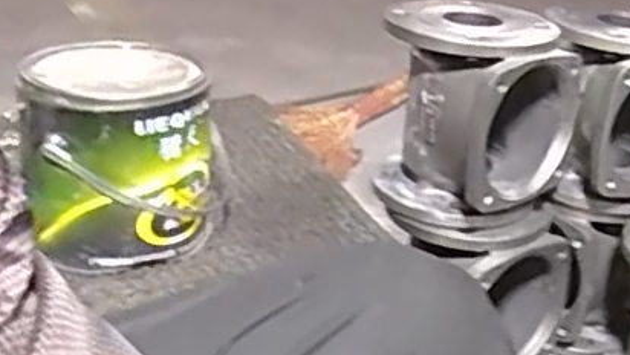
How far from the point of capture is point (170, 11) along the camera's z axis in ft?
7.594

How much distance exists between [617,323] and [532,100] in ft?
1.235

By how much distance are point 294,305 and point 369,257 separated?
1.57 inches

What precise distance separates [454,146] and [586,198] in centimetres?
18.7

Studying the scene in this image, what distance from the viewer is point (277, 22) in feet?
7.471

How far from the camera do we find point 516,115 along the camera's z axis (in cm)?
95.3

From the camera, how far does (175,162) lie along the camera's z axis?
798 mm

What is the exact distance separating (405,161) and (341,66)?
111.6 centimetres

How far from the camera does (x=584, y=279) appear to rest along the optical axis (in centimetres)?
97.8

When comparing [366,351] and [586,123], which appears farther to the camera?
[586,123]

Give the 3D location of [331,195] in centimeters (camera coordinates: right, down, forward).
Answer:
(1.9, 1.9, 96.8)

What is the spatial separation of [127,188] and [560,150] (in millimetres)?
431

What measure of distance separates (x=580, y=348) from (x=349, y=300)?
768mm

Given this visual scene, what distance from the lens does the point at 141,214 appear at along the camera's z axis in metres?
0.799

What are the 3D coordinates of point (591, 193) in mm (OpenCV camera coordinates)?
(298, 19, 936)

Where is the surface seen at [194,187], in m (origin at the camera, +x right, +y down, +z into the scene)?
(-0.103, 0.008, 0.821)

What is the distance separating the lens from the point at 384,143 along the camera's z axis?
5.522ft

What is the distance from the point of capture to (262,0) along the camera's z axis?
2.415 m

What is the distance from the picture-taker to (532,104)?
0.934 metres
